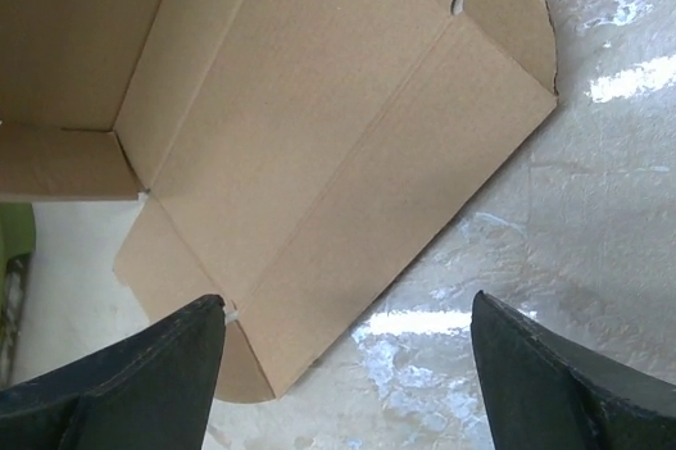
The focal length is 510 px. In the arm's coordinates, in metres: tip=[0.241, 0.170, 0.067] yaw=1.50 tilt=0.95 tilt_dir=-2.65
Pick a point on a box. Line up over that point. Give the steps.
Box: pixel (309, 92)
Where the gripper would land: (433, 277)
Error right in the picture ≈ -0.056 m
Error up in the picture ≈ 0.074 m
Picture right, in the arm's axes = (cos(yaw), sin(yaw)) = (cos(1.50), sin(1.50)) = (0.071, 0.997)
Picture up, in the arm's axes = (-sin(yaw), cos(yaw)) = (-0.997, 0.071)
Move = error right * picture right + error up * picture up = -0.056 * (0.071, 0.997) + 0.074 * (-0.997, 0.071) = (-0.078, -0.051) m
Goal = tip + move = (0.241, 0.170) + (-0.078, -0.051) = (0.163, 0.119) m
Length of the move = sqrt((-0.078)^2 + (-0.051)^2) = 0.093 m
Lined up before the move (within 0.02 m)? 0.093 >= 0.02, so no
